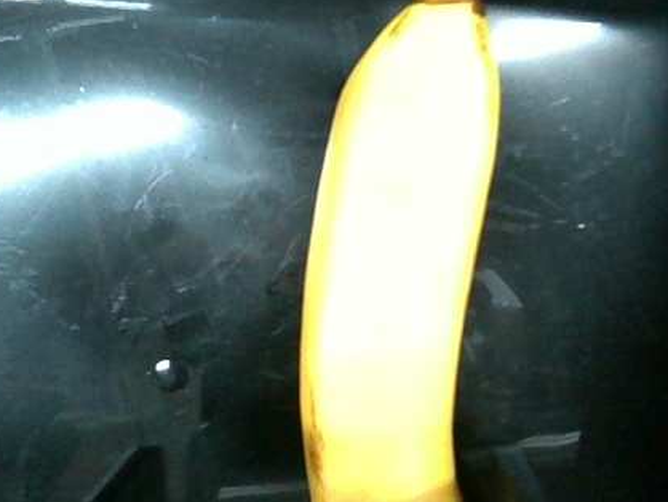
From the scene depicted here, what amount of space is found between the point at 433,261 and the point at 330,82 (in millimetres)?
57

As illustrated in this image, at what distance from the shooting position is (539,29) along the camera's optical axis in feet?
0.47

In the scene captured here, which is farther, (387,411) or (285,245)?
(285,245)

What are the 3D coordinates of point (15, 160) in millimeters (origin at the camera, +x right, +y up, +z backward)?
(-81, 23, -160)

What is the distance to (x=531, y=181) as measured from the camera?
151 millimetres

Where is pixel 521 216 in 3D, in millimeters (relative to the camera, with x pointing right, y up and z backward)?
(47, 9, -152)

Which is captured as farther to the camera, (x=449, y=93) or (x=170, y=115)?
(x=170, y=115)

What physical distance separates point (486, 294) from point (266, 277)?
0.187ft

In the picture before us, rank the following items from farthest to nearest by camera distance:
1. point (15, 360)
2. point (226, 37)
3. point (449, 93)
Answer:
point (15, 360), point (226, 37), point (449, 93)

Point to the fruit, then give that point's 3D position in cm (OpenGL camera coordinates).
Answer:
(322,496), at (-0.2, -5.2, -13.0)

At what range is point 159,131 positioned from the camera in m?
0.16

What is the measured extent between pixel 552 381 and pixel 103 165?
12.8 cm

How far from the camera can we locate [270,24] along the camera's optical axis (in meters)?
0.15

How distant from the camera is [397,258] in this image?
119 mm

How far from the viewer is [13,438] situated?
176 mm

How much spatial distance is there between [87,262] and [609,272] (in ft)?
0.44

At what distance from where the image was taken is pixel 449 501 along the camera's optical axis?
0.429 feet

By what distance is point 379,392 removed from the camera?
0.406 feet
